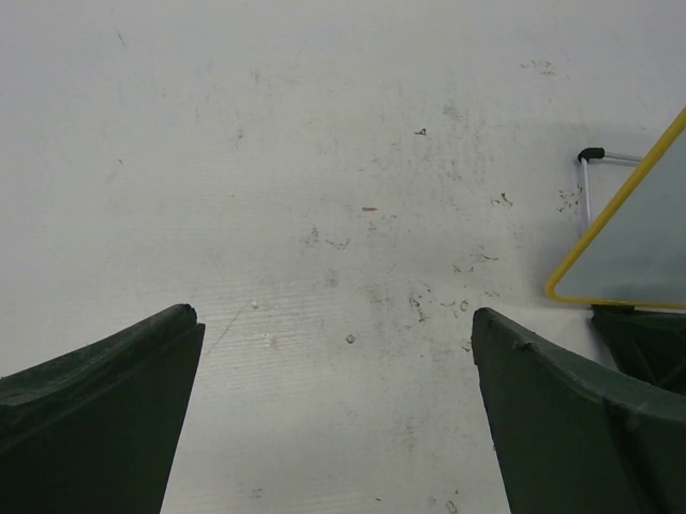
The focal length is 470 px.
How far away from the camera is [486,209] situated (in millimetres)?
408

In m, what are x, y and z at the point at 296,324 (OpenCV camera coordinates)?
(-0.035, 0.052, 0.355)

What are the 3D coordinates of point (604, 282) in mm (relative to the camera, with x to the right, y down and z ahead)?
(205, 20, 359)

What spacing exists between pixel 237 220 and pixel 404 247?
138 millimetres

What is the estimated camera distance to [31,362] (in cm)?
32.1

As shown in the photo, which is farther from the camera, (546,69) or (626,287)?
(546,69)

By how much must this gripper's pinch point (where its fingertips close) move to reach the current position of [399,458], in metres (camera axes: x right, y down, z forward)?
(0.045, 0.131, 0.191)

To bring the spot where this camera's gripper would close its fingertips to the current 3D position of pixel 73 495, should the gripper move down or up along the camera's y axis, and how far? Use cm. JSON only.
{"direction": "down", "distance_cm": 2.5}

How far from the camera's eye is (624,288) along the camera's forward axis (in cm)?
36.6

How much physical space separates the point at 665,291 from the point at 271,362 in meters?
0.320

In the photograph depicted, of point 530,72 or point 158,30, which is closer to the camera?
point 158,30

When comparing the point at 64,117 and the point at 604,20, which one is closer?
the point at 64,117

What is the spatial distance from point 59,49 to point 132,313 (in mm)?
234

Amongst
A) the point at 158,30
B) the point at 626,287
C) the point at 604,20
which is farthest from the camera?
the point at 604,20

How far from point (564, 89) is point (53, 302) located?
1.612ft

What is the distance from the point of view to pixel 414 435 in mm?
346

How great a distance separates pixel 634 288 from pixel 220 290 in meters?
0.327

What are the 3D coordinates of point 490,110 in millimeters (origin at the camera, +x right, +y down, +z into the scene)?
(140, -139, 438)

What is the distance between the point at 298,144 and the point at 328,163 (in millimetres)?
30

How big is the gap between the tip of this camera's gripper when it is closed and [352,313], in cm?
21.7

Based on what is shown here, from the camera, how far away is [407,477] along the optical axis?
1.106 feet

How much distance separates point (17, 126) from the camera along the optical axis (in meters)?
0.364

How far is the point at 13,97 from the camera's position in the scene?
1.214ft

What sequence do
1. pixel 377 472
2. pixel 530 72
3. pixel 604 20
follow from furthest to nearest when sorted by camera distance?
pixel 604 20 > pixel 530 72 > pixel 377 472

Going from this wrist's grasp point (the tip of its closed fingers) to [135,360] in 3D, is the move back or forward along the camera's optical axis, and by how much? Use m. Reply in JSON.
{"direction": "back", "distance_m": 0.041}

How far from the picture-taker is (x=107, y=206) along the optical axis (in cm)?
35.8

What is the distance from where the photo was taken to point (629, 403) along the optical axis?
0.248 feet
